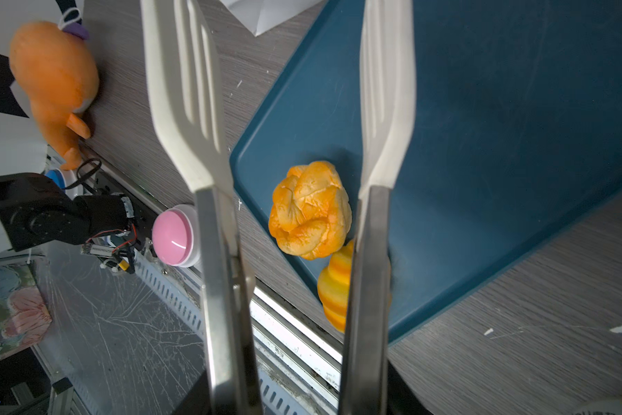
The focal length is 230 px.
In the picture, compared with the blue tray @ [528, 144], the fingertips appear lower.
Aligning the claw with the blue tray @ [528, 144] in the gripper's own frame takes 17.7 cm to the right and 5.0 cm up.
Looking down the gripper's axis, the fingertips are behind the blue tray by 11.6 cm.
